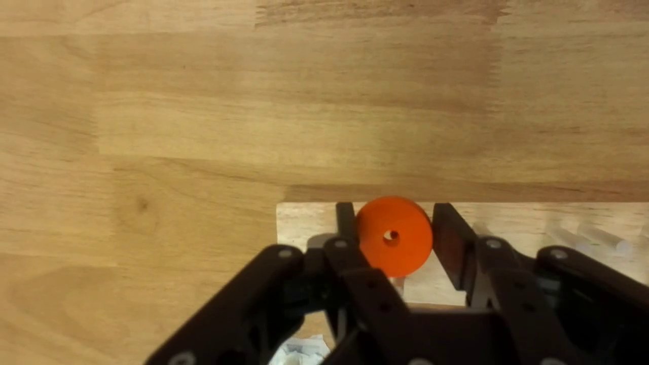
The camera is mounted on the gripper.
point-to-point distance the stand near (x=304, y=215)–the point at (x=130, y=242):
12.4 cm
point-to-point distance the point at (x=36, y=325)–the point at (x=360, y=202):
25.8 cm
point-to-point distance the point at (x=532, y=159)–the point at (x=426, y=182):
5.4 cm
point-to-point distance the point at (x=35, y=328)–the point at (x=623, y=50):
40.6 cm
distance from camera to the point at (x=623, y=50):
17.8 cm
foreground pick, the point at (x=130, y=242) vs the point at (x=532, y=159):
the point at (x=532, y=159)
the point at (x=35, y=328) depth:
27.4 cm
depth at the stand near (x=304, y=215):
21.7 cm
